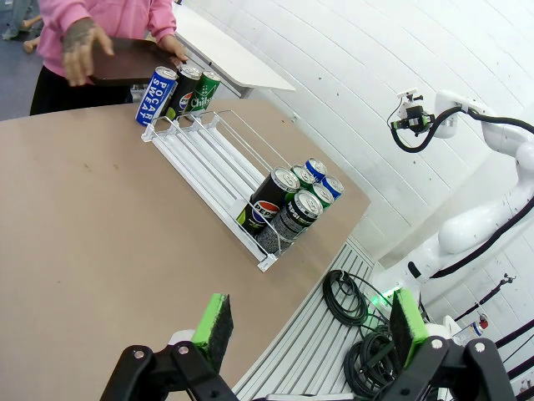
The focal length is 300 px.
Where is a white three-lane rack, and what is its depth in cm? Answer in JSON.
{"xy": [206, 149], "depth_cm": 69.4}
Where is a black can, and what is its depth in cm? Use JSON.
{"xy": [188, 74], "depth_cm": 62.2}
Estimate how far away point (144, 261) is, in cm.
41.8
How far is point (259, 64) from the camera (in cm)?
159.4
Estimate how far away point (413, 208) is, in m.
1.844
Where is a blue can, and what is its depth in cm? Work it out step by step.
Location: (330, 183)
Edge pixels: (325, 176), (340, 194)
Span in the image = √((340 - 325)² + (194 - 176)²) = 23 px
Physical span ≈ 5.1 cm
Depth = focal length · physical span / span in the image = 300 · 5.1 / 23 = 66.5 cm
